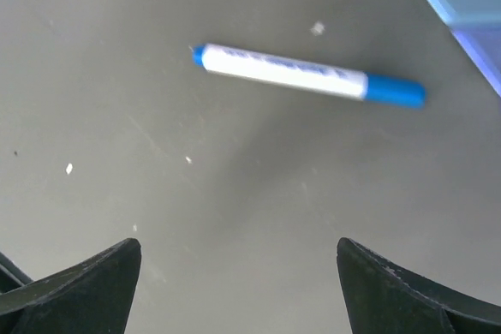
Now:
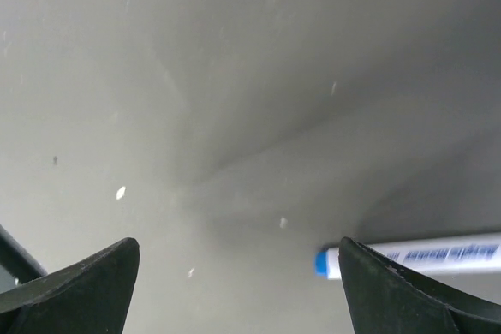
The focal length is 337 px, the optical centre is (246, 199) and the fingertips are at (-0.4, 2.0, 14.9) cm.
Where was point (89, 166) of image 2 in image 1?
[42, 152]
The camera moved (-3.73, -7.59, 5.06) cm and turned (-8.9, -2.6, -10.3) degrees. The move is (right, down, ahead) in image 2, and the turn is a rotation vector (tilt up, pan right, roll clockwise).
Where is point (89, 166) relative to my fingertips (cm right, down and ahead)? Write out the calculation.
In image 1: (42, 152)
Lens distortion: small
With the camera's turn undone = (42, 152) rotated by (8.9, 2.6, 10.3) degrees = (71, 64)
Shift in y = 64 - 166 = -102 px
Pixels from centre = 64 - 199 = -135 px
Depth = (focal length · move down - pixels from centre · move ahead) / shift = (337 · (-7.59) - (-135) · 5.06) / (-102) = (-2557.83 - (-683.1)) / (-102) = -1874.73 / (-102) = 18.4 cm
Right of the camera = (x - centre x) · depth / focal length = (89 - 246) · 18.4 / 337 = -8.6 cm
Down from the camera = (y - centre y) · depth / focal length = (166 - 199) · 18.4 / 337 = -1.8 cm
From the fingertips = (right, down, depth) - fingertips = (-8.6, -1.8, 18.4) - (-0.4, 2.0, 14.9) = (-8.2, -3.8, 3.5) cm
Would the fingertips close on that exact spot? no
